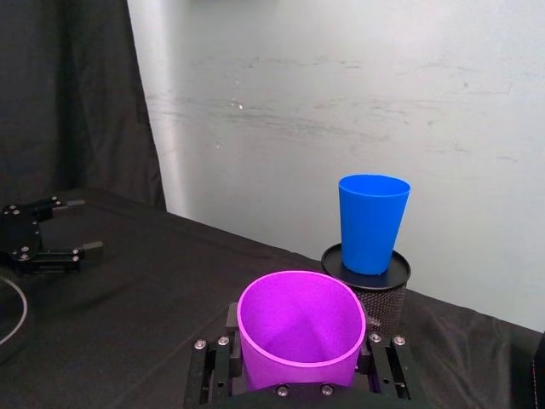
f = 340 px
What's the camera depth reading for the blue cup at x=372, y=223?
28.5 cm
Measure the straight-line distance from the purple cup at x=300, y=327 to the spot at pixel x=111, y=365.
26.4 cm
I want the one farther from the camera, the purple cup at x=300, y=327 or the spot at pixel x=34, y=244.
The spot at pixel x=34, y=244
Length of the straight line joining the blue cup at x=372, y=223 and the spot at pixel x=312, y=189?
54.3 cm
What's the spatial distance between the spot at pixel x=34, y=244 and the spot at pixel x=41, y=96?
57.1 cm
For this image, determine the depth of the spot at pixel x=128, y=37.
83.5 cm
